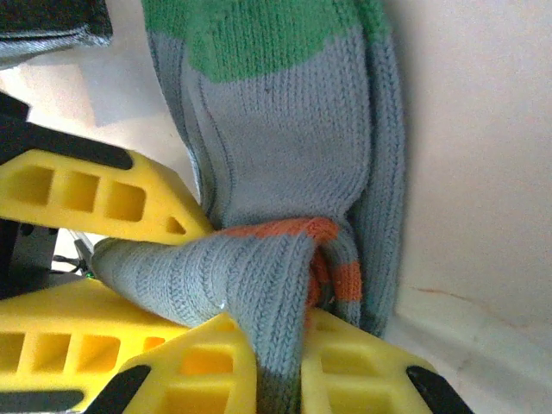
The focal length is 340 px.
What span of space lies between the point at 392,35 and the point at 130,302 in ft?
0.362

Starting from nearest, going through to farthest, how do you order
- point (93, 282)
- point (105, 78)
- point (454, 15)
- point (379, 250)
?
1. point (454, 15)
2. point (379, 250)
3. point (93, 282)
4. point (105, 78)

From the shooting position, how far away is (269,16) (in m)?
0.077

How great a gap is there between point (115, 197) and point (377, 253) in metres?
0.075

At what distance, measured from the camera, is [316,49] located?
0.073 m

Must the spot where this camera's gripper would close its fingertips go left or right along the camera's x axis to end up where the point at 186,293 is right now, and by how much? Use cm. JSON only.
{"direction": "left", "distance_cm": 2.4}

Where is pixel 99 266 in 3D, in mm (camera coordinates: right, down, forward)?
(-61, 21, 118)

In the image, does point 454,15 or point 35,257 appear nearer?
point 454,15

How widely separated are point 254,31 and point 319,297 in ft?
0.222

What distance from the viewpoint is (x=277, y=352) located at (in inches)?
2.53

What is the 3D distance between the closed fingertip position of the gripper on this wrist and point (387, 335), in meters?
0.032

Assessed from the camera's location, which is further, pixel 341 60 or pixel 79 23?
pixel 79 23

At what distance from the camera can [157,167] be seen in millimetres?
105

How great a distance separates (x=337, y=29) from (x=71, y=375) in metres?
0.111

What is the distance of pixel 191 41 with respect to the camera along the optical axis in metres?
0.095

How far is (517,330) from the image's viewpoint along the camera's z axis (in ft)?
0.229

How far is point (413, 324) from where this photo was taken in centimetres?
9.0

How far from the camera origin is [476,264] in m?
0.071

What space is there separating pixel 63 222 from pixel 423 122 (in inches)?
3.72

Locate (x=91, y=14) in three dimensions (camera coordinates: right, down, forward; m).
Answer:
(-0.084, -0.089, 0.155)

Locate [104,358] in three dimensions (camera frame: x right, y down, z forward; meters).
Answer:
(-0.051, 0.045, 0.100)

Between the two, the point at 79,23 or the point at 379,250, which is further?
the point at 79,23

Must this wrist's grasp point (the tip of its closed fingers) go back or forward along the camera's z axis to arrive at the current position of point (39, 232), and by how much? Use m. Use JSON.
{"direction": "forward", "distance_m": 0.042}

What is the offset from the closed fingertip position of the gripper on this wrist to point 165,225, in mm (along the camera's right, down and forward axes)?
(-34, -28, 7)

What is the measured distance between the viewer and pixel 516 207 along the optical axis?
0.061m

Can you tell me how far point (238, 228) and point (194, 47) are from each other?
5.2cm

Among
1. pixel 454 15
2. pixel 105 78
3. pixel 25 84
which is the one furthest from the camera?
pixel 25 84
